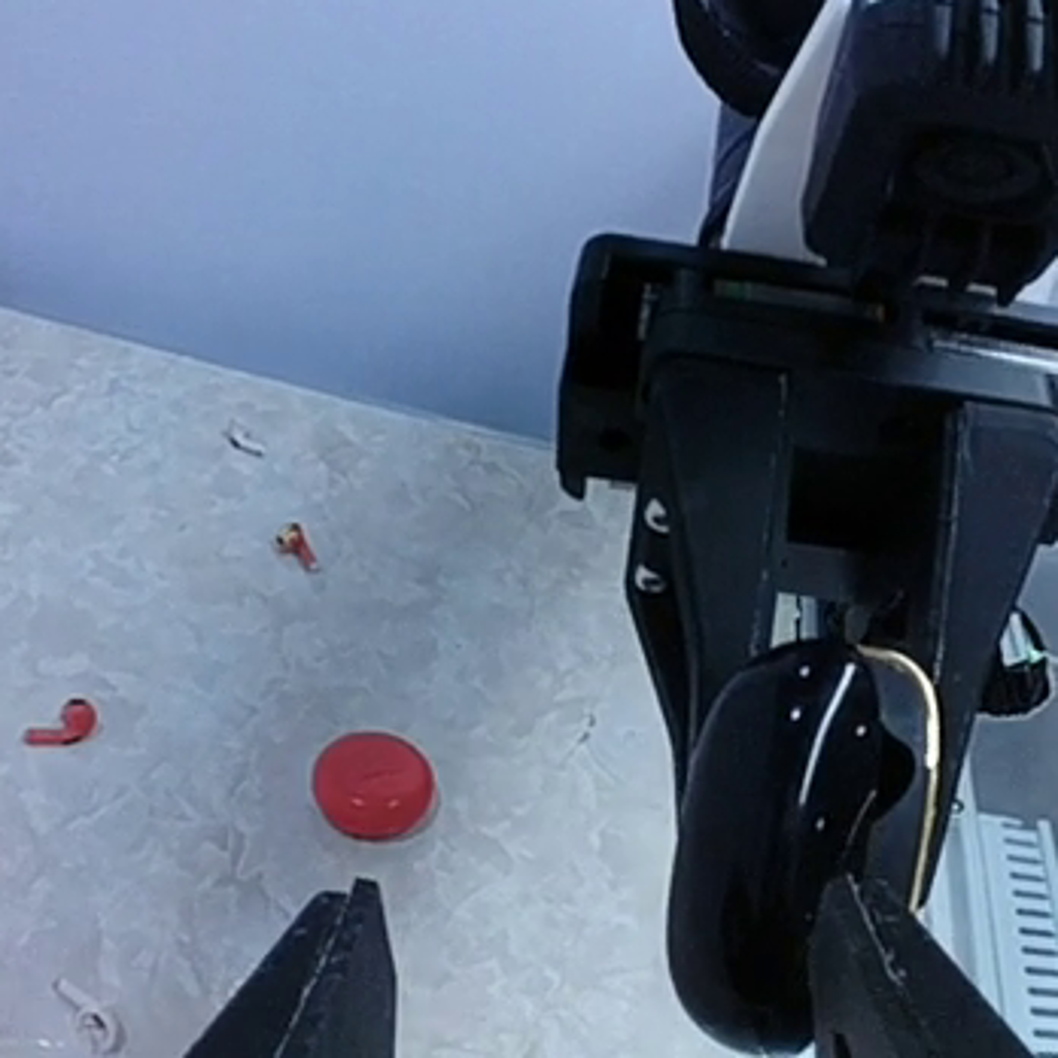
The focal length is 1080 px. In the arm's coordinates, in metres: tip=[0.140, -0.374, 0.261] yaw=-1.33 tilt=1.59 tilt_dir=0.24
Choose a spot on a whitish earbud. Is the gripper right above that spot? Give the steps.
Whitish earbud: pixel (83, 1004)
Spot straight below the gripper: below the picture
Error right in the picture ≈ -0.131 m
Error up in the picture ≈ 0.120 m
Picture right, in the arm's axes = (cos(yaw), sin(yaw)) = (cos(-1.33), sin(-1.33)) = (0.238, -0.971)
Picture up, in the arm's axes = (-sin(yaw), cos(yaw)) = (0.971, 0.238)
Move = error right × picture right + error up × picture up = -0.131 × (0.238, -0.971) + 0.120 × (0.971, 0.238) = (0.085, 0.156) m
Goal = tip + move = (0.140, -0.374) + (0.085, 0.156) = (0.225, -0.218) m
Length of the move = √(0.085² + 0.156²) = 0.178 m
Lined up (within 0.02 m)? 0.178 ≥ 0.02, so no
